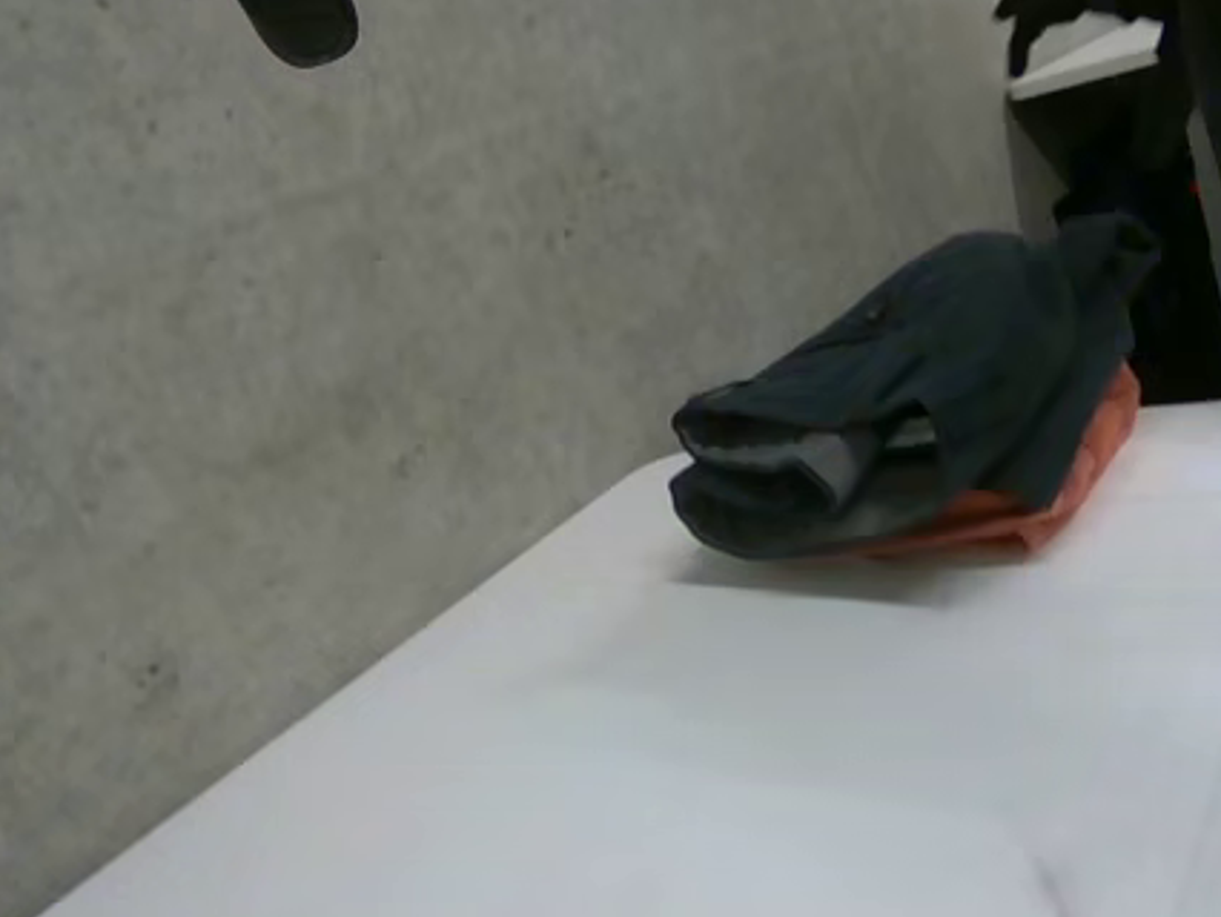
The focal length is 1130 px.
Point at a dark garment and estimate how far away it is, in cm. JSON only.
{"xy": [961, 379], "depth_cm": 54.8}
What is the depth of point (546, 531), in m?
0.883
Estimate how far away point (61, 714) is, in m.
0.593
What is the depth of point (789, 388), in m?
0.631
